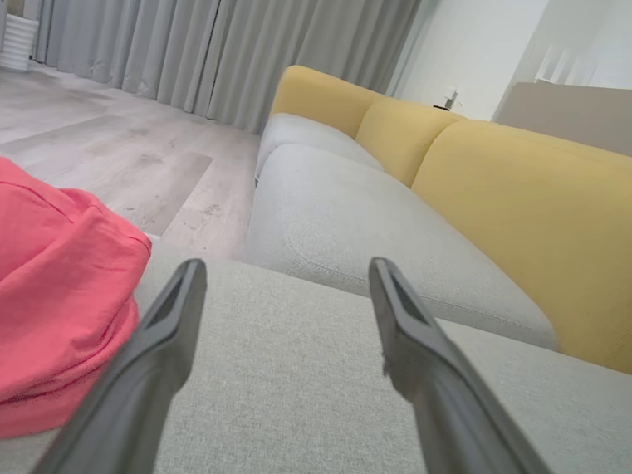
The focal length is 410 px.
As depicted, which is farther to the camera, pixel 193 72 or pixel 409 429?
pixel 193 72

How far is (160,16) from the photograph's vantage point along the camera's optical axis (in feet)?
10.562

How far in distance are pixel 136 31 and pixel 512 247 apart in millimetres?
3425

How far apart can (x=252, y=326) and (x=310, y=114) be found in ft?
8.647

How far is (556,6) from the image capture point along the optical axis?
5.667 ft

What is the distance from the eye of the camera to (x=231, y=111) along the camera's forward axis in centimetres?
356.8

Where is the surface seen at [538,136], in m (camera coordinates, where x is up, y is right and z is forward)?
(0.287, 0.632, 1.194)

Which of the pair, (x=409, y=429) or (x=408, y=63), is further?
(x=408, y=63)

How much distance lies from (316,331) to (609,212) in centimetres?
72.2

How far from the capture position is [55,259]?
235 millimetres

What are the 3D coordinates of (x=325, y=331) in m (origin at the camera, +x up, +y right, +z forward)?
(-0.093, 0.009, 0.399)

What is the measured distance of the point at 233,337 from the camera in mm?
337

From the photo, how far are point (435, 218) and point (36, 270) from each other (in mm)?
1100

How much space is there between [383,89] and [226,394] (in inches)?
147.17

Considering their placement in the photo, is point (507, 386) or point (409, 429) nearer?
point (409, 429)

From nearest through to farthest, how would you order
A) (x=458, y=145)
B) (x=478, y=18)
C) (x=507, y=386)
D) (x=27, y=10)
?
1. (x=507, y=386)
2. (x=458, y=145)
3. (x=478, y=18)
4. (x=27, y=10)

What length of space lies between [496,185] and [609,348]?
22.20 inches

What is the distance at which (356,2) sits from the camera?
11.095 ft

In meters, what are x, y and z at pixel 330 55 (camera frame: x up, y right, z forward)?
(1.564, 0.124, 3.508)

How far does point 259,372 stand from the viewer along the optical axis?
310 mm

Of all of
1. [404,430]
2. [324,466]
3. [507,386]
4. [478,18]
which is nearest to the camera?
[324,466]

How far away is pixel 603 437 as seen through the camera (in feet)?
1.345

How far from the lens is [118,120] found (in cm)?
238.2
